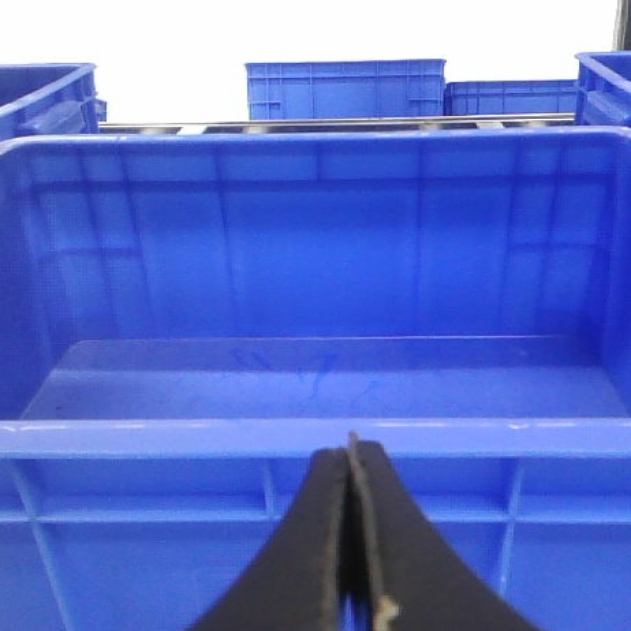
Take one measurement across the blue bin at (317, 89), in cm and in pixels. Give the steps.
Real size ≈ 41.8 cm
Edges: (249, 91), (443, 87)
Size in the image = sqrt((443 - 249)^2 + (91 - 87)^2) = 194 px
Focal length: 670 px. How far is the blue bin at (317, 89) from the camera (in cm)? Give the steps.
Distance = focal length * real size / size in the image = 670 * 41.8 / 194 = 144.4 cm
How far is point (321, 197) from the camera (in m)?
0.471
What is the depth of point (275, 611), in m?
0.069
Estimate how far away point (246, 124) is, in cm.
113.1
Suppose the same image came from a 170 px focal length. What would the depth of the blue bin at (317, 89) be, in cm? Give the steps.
Distance = focal length * real size / size in the image = 170 * 41.8 / 194 = 36.6 cm
